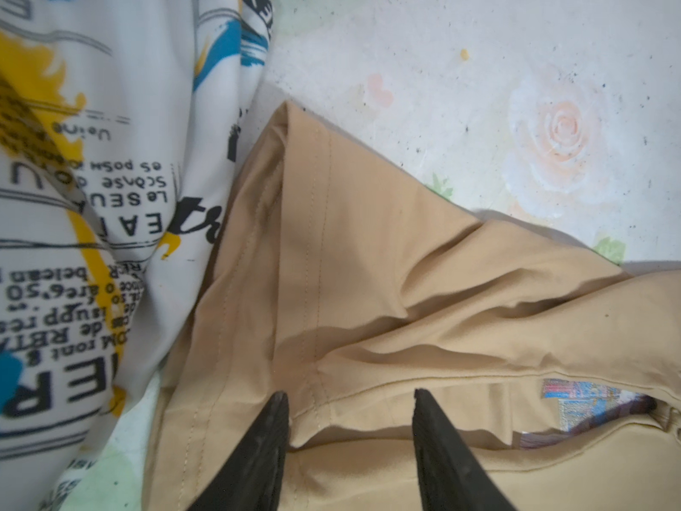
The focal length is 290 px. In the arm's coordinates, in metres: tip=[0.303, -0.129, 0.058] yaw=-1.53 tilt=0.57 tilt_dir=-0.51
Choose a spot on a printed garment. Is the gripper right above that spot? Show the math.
Printed garment: at (103, 94)
Where the gripper would land: (324, 369)
Gap right in the picture ≈ -0.071 m
Gap up in the picture ≈ 0.091 m
Picture right, in the arm's axes = (cos(yaw), sin(yaw)) = (cos(-1.53), sin(-1.53)) = (0.041, -0.999)
Picture up, in the arm's axes = (-sin(yaw), cos(yaw)) = (0.999, 0.041)
Move = gap right * picture right + gap up * picture up = -0.071 * (0.041, -0.999) + 0.091 * (0.999, 0.041) = (0.088, 0.075) m
Target = tip + move = (0.303, -0.129) + (0.088, 0.075) = (0.391, -0.054) m
Distance to move = sqrt(0.088^2 + 0.075^2) = 0.116 m
Lined up (within 0.02 m)? 0.116 >= 0.02, so no
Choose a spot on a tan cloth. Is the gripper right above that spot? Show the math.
Tan cloth: at (369, 297)
Where the gripper would land: (324, 369)
Gap right in the picture ≈ 0.021 m
Gap up in the picture ≈ 0.029 m
Picture right, in the arm's axes = (cos(yaw), sin(yaw)) = (cos(-1.53), sin(-1.53)) = (0.041, -0.999)
Picture up, in the arm's axes = (-sin(yaw), cos(yaw)) = (0.999, 0.041)
Move = gap right * picture right + gap up * picture up = 0.021 * (0.041, -0.999) + 0.029 * (0.999, 0.041) = (0.030, -0.020) m
Target = tip + move = (0.303, -0.129) + (0.030, -0.020) = (0.333, -0.149) m
Distance to move = sqrt(0.030^2 + (-0.020)^2) = 0.036 m
Lined up (within 0.02 m)? 0.036 >= 0.02, so no
